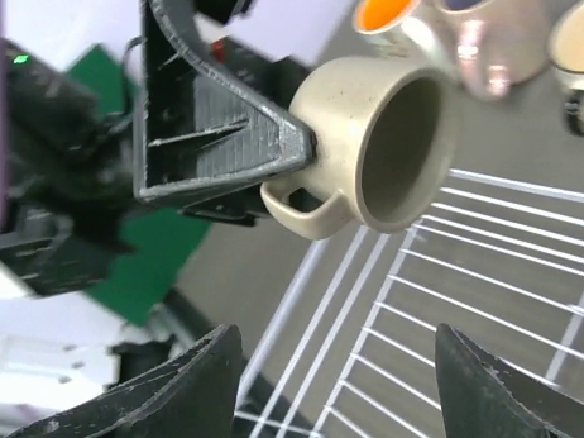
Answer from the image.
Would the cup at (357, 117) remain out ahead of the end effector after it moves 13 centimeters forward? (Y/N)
N.
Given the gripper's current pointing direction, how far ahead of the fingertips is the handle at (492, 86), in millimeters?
387 millimeters.
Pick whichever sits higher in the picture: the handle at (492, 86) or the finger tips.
The handle at (492, 86).
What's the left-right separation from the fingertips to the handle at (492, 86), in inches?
Right by 6.0 inches.
